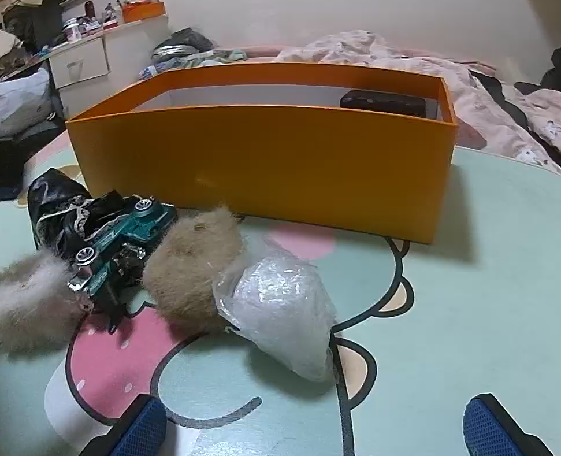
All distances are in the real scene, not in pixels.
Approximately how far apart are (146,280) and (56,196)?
0.089 meters

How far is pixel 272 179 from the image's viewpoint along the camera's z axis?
17.6cm

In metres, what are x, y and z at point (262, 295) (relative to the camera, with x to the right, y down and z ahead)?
(-0.006, 0.020, 0.107)

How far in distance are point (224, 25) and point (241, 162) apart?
1.454m

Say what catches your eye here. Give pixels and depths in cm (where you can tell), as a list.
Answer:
- clear plastic bag (280, 308)
- grey fluff ball (25, 303): 12.3 cm
- table (516, 269): 15.1 cm
- teal toy car (116, 245): 15.0 cm
- orange box (269, 164): 17.2 cm
- tan fluff ball (194, 269): 12.9 cm

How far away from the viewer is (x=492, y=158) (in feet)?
0.823

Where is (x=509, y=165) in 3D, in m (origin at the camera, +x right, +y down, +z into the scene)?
(0.181, -0.060, 0.244)

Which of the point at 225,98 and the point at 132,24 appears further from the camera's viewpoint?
the point at 132,24

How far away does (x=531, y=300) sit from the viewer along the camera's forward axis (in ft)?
0.440

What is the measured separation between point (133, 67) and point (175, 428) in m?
1.524

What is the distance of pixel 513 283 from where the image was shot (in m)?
0.144

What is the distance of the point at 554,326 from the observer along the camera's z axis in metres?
0.121

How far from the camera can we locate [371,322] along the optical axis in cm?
13.4

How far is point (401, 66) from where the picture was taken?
0.550 metres

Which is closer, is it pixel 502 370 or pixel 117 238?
pixel 502 370

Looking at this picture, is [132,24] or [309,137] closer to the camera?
[309,137]

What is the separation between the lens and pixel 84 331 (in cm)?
14.1

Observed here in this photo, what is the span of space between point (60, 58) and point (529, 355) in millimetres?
1730
